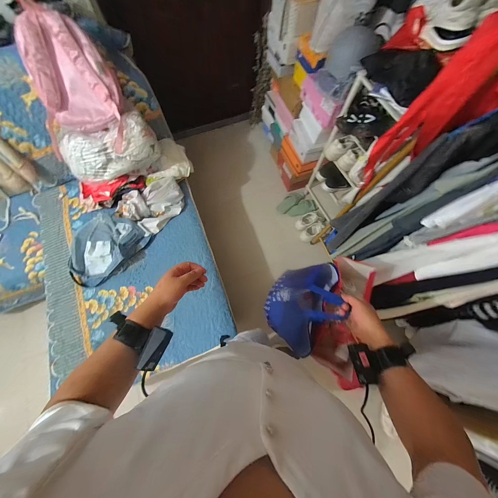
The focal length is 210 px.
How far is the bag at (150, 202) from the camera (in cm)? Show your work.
Edge pixels: (127, 218), (174, 178)
Physical size ≈ 34.0 cm
Size in pixels = sqrt((174 - 127)^2 + (218 - 178)^2) = 62 px
Distance from the camera = focal length * physical size / size in pixels = 210 * 34.0 / 62 = 115.2 cm
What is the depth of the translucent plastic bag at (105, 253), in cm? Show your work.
Edge pixels: (134, 221), (74, 281)
Physical size ≈ 44.8 cm
Size in pixels = sqrt((134 - 74)^2 + (281 - 221)^2) = 85 px
Distance from the camera = focal length * physical size / size in pixels = 210 * 44.8 / 85 = 110.7 cm
